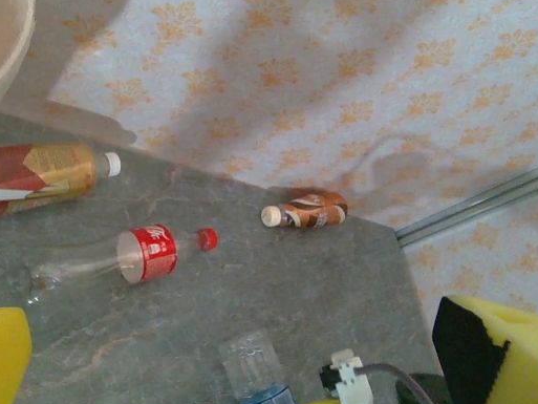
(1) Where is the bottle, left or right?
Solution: Left.
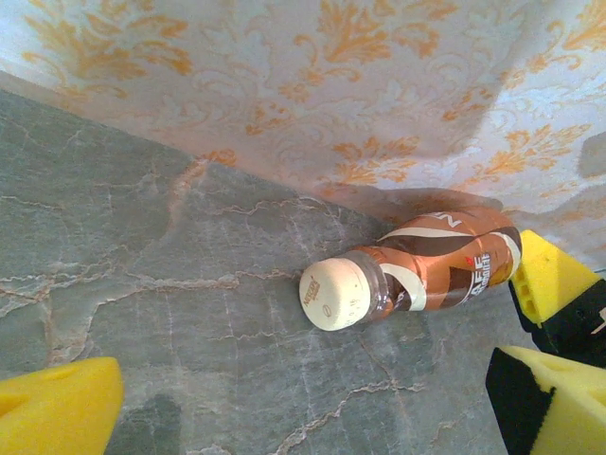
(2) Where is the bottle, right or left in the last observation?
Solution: Right.
